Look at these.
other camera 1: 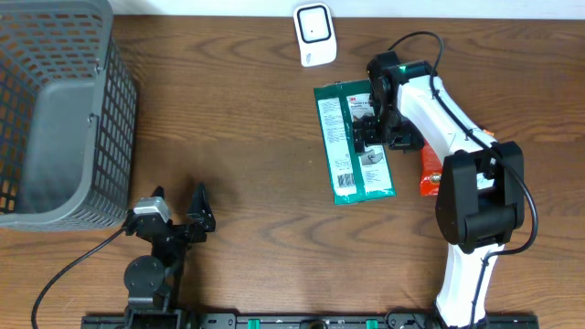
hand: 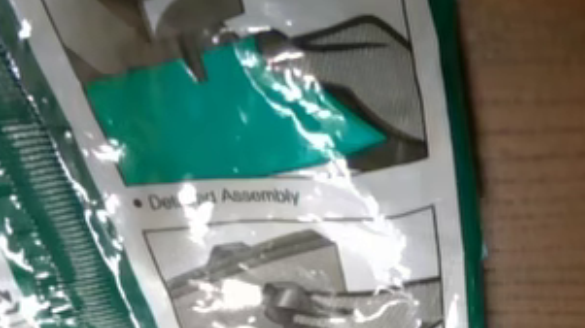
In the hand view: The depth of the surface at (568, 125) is 10.9 cm.
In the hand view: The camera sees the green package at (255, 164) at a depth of 10.3 cm.
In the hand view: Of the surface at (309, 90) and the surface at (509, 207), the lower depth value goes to the surface at (309, 90).
